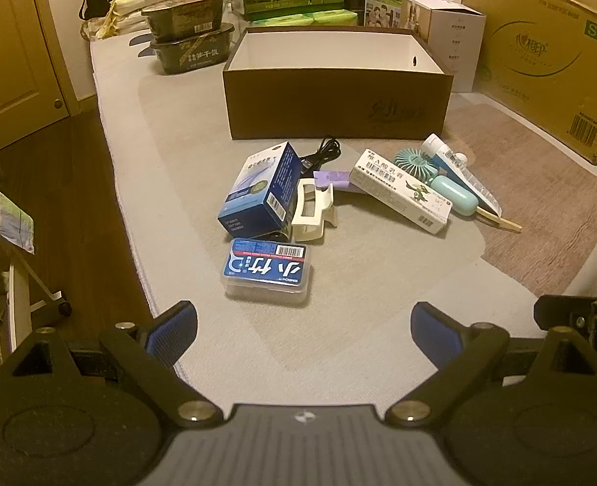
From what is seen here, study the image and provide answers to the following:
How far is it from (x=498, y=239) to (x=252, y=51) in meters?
0.576

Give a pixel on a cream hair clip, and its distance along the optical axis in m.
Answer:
(311,210), 0.431 m

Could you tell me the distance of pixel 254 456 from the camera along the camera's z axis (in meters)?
0.051

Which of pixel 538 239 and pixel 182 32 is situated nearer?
pixel 538 239

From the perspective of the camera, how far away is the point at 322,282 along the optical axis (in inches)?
14.89

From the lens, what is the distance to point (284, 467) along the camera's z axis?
4.9 centimetres

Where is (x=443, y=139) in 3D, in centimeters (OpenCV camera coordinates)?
(23.9, -16.8, 55.3)

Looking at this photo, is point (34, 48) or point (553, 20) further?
point (34, 48)

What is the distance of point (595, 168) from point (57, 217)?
5.169 feet

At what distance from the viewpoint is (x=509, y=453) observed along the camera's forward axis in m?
0.045

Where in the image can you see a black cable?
(324, 150)

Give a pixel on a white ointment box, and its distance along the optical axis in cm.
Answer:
(400,190), 40.5 cm

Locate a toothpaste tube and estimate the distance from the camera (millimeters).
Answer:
[460,175], 428 millimeters

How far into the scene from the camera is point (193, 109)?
0.633m

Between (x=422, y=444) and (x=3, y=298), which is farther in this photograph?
(x=3, y=298)

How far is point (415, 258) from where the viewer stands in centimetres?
39.5

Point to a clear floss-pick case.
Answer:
(268, 270)

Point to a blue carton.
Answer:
[260,188]

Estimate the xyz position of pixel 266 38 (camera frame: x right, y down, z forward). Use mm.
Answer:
(-65, -404, 643)

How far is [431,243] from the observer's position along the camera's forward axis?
409mm

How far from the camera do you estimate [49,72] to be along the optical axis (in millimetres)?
1433

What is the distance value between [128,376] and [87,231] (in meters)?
1.221

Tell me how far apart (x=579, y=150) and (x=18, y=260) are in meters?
1.238
